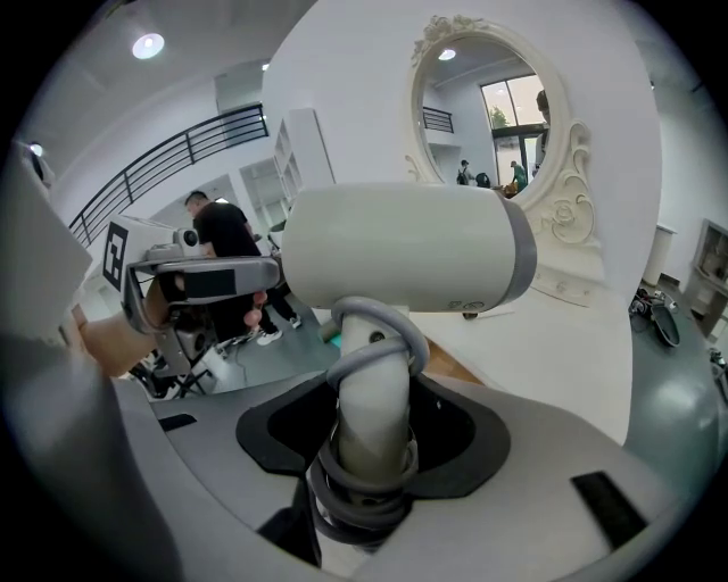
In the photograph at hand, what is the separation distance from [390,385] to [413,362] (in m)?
0.018

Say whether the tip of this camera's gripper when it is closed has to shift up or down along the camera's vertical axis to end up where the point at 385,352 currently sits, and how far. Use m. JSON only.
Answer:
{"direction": "up", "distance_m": 0.025}

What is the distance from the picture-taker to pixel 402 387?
0.242 feet

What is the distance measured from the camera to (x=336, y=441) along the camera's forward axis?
0.231 ft

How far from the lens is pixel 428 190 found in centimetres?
7.4

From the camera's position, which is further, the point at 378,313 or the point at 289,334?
the point at 289,334

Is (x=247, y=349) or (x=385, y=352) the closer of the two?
(x=385, y=352)

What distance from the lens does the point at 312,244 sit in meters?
0.072

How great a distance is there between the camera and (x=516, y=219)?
6.6 cm

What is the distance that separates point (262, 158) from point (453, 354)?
13.175 ft

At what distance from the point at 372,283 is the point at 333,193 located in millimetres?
47

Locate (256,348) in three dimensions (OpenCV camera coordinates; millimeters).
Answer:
(-1152, 609, 1511)

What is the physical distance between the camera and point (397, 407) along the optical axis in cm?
7.0

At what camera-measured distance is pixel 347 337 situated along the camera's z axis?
0.080 m

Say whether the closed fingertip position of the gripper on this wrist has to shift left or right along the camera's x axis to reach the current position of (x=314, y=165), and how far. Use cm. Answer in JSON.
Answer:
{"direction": "left", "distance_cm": 44.9}

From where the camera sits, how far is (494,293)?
0.074 m

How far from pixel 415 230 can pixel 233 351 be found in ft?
7.208

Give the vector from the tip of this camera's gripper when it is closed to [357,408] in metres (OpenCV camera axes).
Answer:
(0.001, 0.002, -0.037)

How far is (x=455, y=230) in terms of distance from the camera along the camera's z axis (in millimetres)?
67

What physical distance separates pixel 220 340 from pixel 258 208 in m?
3.719

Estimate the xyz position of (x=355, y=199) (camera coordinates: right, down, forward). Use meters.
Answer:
(-0.007, -0.041, 0.073)

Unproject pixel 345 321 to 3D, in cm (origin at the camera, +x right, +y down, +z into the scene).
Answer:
(-1.2, 1.6, 8.4)

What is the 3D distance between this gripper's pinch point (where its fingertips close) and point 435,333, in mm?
283

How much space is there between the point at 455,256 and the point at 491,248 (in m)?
0.018
